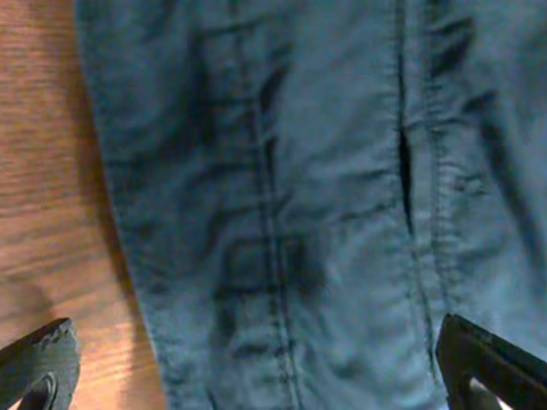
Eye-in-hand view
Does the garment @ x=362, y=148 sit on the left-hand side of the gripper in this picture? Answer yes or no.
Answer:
no
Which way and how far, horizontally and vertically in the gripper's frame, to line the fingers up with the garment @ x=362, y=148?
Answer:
It's 1.6in right and 1.2in up in the gripper's frame.
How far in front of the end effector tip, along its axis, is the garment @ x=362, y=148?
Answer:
It's 2.6in.
